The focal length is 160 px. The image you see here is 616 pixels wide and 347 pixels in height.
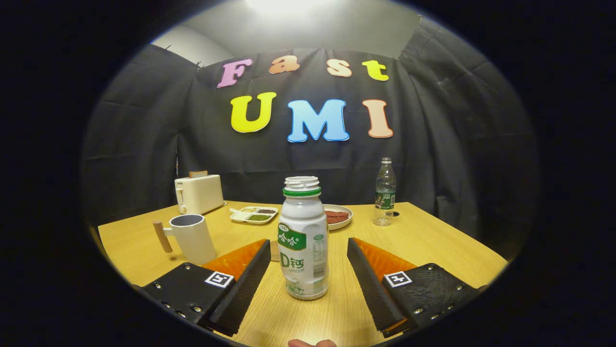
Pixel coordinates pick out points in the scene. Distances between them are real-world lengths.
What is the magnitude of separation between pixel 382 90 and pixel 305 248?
1.071m

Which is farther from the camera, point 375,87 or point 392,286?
point 375,87

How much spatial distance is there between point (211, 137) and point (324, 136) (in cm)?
69.5

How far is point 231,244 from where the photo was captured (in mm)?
291

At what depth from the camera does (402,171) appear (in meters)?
0.797

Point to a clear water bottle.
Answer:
[385, 193]

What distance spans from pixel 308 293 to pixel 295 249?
0.266 ft

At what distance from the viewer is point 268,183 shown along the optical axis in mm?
815

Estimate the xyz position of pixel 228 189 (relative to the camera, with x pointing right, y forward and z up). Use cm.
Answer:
(-47.4, 82.0, -6.2)

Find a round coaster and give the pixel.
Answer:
(275,251)

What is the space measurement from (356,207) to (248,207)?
0.432 m

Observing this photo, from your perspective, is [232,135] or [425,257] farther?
[232,135]

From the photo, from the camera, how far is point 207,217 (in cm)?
46.1

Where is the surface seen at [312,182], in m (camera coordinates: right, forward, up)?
(0.001, 0.147, -0.003)

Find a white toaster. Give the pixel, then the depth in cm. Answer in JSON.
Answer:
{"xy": [198, 193], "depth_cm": 45.2}

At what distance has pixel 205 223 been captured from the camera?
20.5 cm

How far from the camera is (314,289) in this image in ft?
0.470

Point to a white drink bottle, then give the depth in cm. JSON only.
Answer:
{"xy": [303, 241], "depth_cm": 13.7}

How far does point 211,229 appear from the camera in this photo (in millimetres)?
362

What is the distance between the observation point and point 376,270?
86 mm

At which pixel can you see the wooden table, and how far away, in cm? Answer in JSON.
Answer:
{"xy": [423, 241], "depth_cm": 28.4}

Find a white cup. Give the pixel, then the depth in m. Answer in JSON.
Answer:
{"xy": [192, 237], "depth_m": 0.176}
